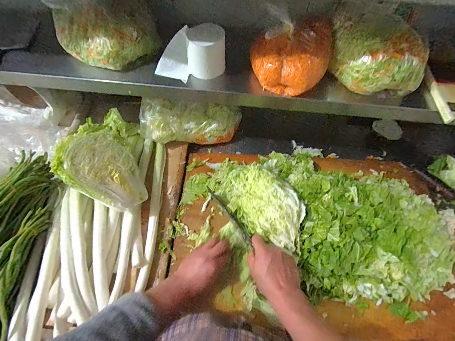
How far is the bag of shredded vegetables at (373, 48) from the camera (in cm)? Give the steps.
Opposite edges: (333, 49), (429, 49)
Physical span ~ 21.5 cm
Span in pixels = 429 - 333 = 96 px
Focal length ~ 230 px
Depth = focal length * physical span / span in pixels = 230 * 21.5 / 96 = 51.5 cm
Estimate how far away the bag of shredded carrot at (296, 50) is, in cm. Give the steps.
Opposite edges: (308, 17), (287, 96)
Physical span ~ 19.4 cm
Span in pixels = sqrt((308 - 287)**2 + (96 - 17)**2) = 82 px
Depth = focal length * physical span / span in pixels = 230 * 19.4 / 82 = 54.4 cm
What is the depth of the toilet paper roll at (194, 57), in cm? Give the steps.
Opposite edges: (156, 67), (225, 67)
Physical span ~ 16.4 cm
Span in pixels = 225 - 156 = 69 px
Depth = focal length * physical span / span in pixels = 230 * 16.4 / 69 = 54.7 cm
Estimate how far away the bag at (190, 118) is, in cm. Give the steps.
Opposite edges: (139, 119), (237, 128)
Physical span ~ 31.0 cm
Span in pixels = sqrt((237 - 139)**2 + (128 - 119)**2) = 98 px
Depth = focal length * physical span / span in pixels = 230 * 31.0 / 98 = 72.8 cm
